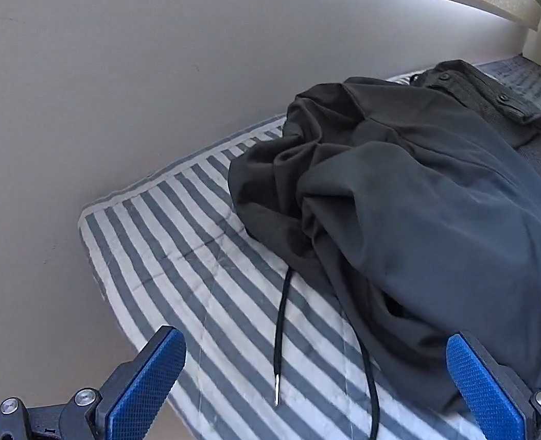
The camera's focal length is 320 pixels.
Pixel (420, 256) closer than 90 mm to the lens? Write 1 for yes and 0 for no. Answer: 0
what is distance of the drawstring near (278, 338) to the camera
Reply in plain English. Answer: Roughly 192 mm from the viewpoint.
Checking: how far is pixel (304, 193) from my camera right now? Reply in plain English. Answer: Looks like 234 mm.
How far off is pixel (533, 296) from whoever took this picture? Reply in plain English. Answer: It's 172 mm away.
